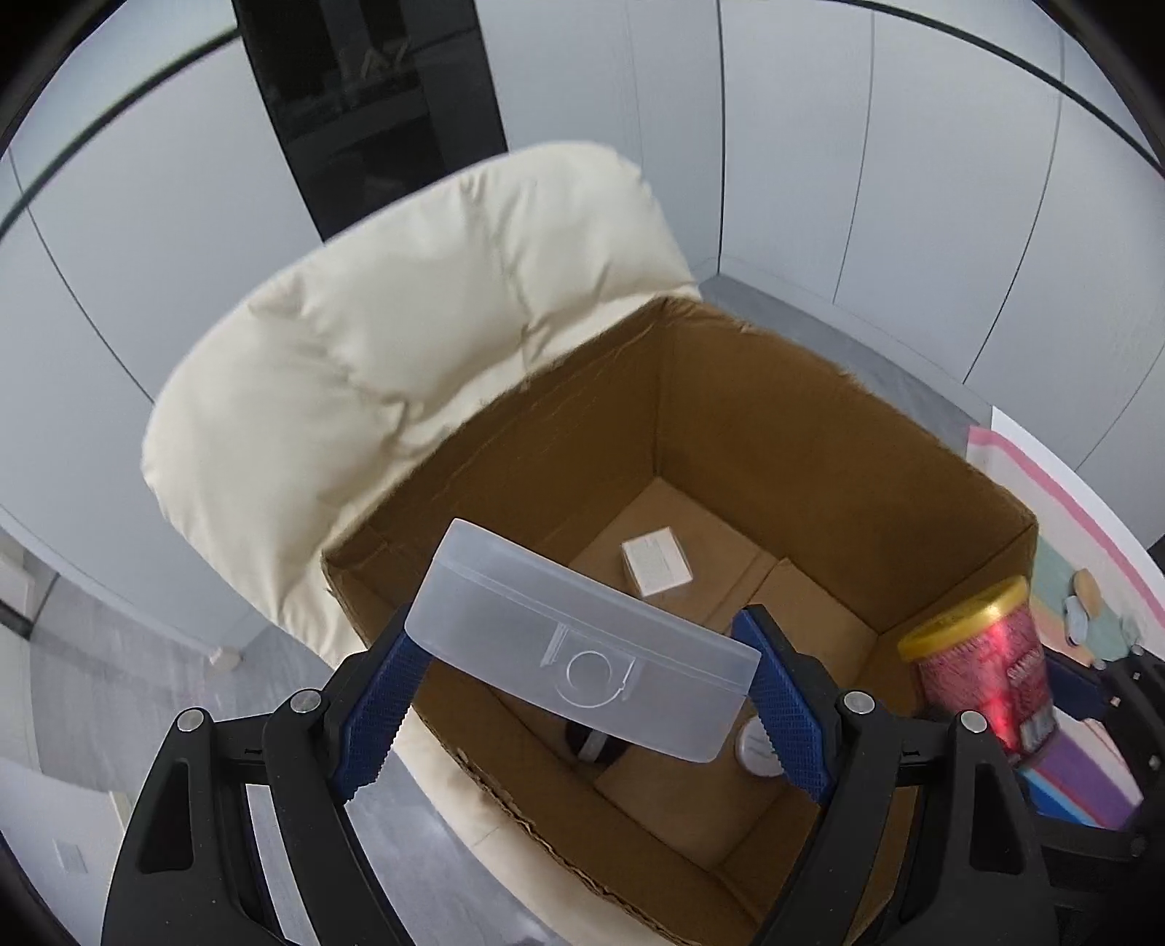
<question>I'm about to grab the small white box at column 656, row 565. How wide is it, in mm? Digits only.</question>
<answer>46</answer>
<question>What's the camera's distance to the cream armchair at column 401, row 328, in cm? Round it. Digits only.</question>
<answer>30</answer>
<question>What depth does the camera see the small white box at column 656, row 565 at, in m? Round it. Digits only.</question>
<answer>0.34</answer>
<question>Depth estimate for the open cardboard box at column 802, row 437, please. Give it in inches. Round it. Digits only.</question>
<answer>11</answer>
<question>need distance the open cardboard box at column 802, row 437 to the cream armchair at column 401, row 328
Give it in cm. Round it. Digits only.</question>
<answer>30</answer>
